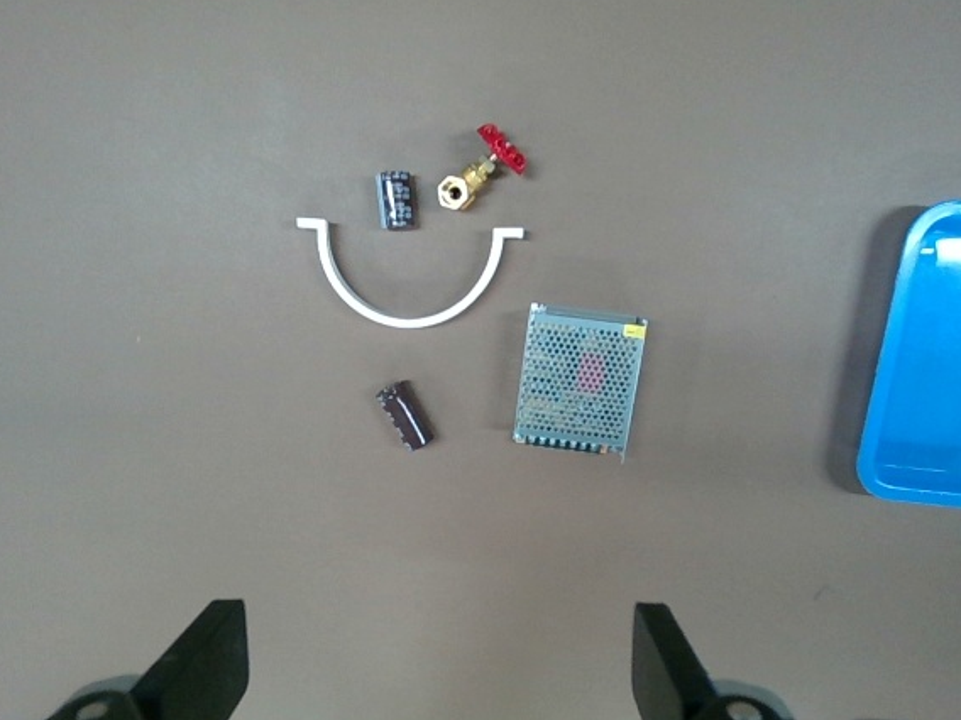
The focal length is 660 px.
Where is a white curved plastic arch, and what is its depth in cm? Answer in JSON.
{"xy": [511, 232], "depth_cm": 56.3}
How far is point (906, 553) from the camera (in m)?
0.63
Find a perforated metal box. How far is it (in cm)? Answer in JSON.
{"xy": [582, 354], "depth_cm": 56.8}
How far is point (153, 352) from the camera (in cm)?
62.3
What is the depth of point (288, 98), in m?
0.57
